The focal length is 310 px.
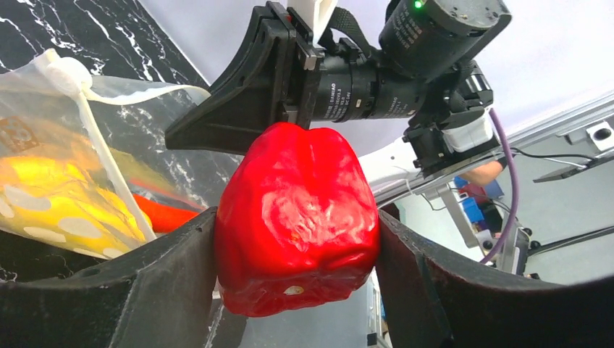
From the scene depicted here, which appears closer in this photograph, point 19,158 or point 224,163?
point 19,158

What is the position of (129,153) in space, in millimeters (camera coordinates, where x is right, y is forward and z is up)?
(-255, 462, 35)

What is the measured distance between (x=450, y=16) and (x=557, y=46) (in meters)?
0.645

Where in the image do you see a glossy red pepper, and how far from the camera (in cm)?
(297, 224), 10.9 cm

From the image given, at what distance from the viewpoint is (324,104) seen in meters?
0.230

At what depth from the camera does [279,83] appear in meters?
0.211

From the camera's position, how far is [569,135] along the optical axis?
68.7 cm

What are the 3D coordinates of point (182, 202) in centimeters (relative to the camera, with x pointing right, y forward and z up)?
(-19.1, 50.3, -4.1)

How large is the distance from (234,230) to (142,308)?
4.3 cm

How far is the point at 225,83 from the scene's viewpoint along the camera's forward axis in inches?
8.83

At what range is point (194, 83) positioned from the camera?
65.8 centimetres

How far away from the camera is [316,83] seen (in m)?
0.206

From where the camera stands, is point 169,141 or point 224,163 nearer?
point 169,141

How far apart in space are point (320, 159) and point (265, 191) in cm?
2.9

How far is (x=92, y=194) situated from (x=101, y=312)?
0.171 metres

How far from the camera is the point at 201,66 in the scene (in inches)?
29.29

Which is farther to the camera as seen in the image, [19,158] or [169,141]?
[169,141]

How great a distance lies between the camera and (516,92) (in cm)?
69.0
